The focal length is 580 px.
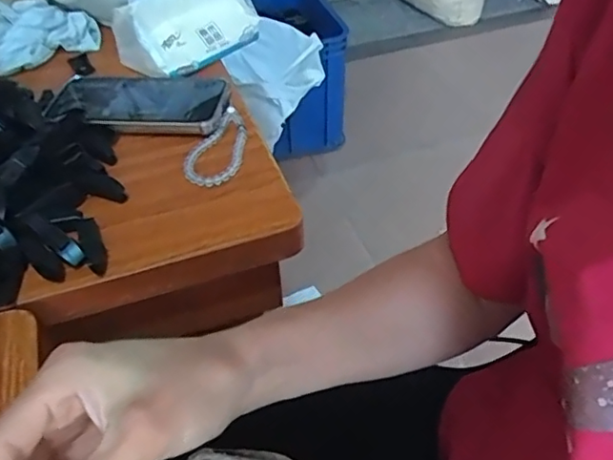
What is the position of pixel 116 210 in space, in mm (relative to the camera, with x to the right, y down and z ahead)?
(-152, -15, 456)

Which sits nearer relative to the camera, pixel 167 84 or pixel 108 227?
pixel 108 227

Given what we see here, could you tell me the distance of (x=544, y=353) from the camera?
36.3 cm

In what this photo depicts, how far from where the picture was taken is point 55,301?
40.1 centimetres

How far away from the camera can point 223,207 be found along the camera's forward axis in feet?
1.493

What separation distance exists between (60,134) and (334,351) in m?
0.324

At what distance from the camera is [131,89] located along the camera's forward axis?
0.570 m

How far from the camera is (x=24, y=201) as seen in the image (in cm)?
44.0

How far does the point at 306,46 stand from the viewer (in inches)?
40.01

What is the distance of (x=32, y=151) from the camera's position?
18.06 inches

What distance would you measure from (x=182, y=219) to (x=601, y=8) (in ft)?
1.022

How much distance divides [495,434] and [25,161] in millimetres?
396

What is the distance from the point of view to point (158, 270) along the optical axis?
1.367 feet

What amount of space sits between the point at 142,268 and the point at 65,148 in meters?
0.134

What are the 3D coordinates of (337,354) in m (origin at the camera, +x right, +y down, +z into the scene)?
(0.016, 0.068, 0.312)

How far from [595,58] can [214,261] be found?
0.287m

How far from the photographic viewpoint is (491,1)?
1970 mm

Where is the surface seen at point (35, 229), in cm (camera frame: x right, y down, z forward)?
(-20.1, 0.0, 41.9)

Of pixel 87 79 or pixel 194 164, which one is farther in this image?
pixel 87 79

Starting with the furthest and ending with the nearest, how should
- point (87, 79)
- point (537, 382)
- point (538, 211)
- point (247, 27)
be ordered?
point (247, 27)
point (87, 79)
point (537, 382)
point (538, 211)

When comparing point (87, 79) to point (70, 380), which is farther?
point (87, 79)

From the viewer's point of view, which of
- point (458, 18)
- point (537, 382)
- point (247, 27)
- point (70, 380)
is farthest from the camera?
point (458, 18)

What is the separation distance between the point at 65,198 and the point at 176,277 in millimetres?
114
